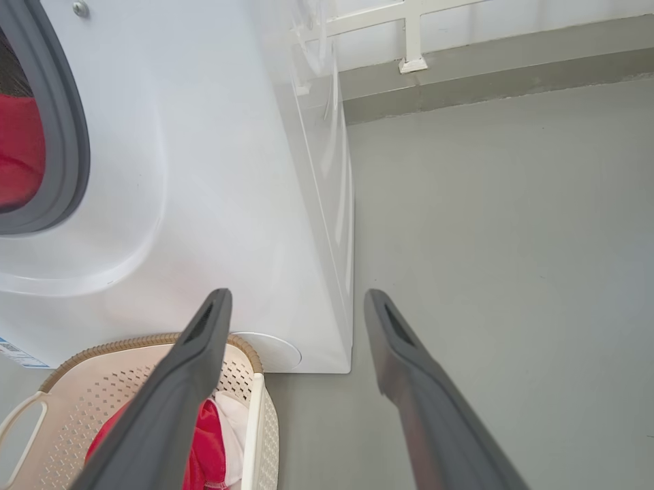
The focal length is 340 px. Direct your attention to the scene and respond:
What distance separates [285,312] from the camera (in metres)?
0.346

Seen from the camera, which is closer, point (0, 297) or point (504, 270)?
point (0, 297)

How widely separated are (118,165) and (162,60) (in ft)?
0.350

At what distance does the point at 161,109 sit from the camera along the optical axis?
202 mm

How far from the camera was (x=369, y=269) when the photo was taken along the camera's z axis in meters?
0.602

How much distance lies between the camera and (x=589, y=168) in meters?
0.697

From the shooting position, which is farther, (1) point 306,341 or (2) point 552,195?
(2) point 552,195

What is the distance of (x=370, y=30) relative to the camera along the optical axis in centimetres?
108.0

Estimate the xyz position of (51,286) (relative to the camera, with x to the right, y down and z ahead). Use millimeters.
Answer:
(-322, 47, 352)

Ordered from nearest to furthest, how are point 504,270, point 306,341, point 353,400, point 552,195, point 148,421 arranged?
point 148,421, point 306,341, point 353,400, point 504,270, point 552,195

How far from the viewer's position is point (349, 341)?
433 mm

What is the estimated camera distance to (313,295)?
322 millimetres

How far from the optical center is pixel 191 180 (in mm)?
236

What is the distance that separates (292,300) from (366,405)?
20.5 centimetres

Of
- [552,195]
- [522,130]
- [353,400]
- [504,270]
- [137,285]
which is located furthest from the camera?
[522,130]

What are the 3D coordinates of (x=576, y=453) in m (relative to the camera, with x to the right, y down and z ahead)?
(0.268, 0.224, 0.363)

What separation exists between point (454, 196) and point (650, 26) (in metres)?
0.824

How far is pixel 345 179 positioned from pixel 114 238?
363 mm

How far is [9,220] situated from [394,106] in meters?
0.929

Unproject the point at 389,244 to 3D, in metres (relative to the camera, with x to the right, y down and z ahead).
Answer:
(0.113, 0.000, 0.640)

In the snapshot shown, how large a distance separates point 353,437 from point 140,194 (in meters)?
0.366

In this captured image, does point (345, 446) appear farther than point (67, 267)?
Yes

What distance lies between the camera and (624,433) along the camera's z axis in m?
0.370
